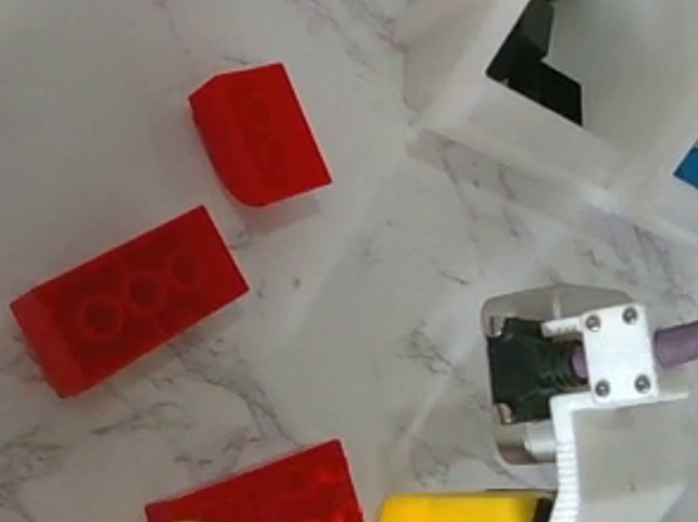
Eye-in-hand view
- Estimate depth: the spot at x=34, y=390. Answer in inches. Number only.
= 10.7
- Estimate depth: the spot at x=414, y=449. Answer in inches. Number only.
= 13.9
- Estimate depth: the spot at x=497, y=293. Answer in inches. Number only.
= 16.0
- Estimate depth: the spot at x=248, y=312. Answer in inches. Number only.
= 12.8
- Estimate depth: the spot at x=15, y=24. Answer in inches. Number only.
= 11.7
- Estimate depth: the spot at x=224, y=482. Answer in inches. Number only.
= 10.9
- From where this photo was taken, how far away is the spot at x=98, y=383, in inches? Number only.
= 10.3
